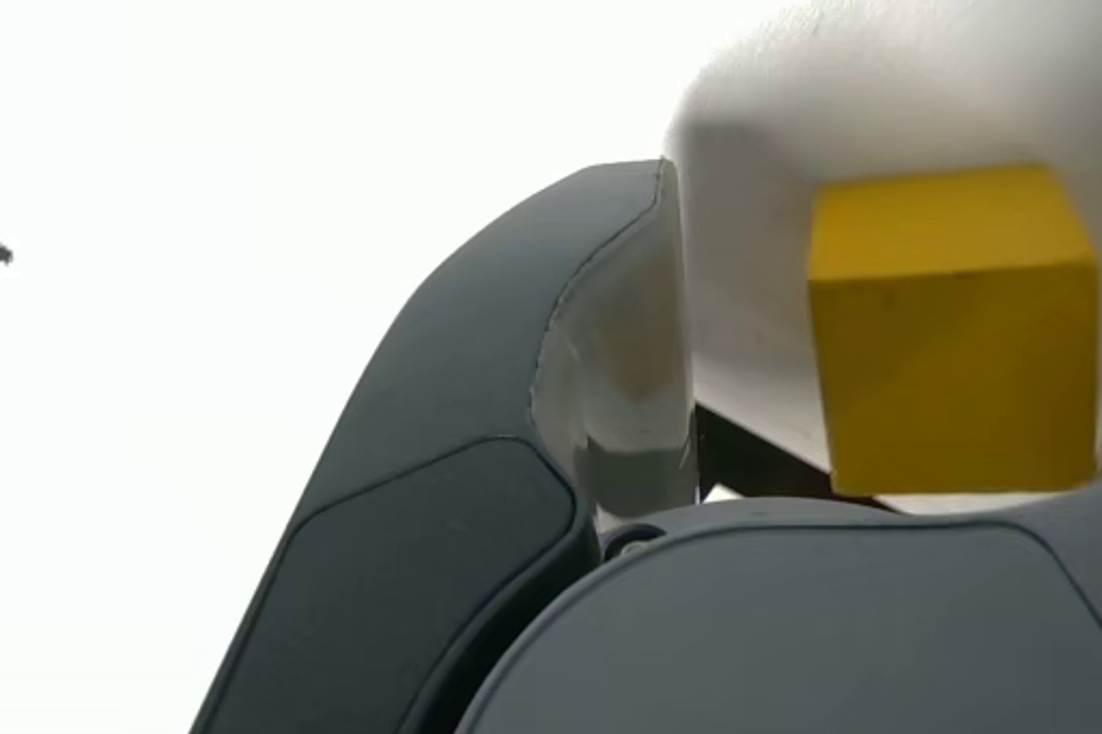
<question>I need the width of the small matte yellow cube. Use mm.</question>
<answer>39 mm</answer>
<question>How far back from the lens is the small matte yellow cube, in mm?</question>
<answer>121 mm</answer>
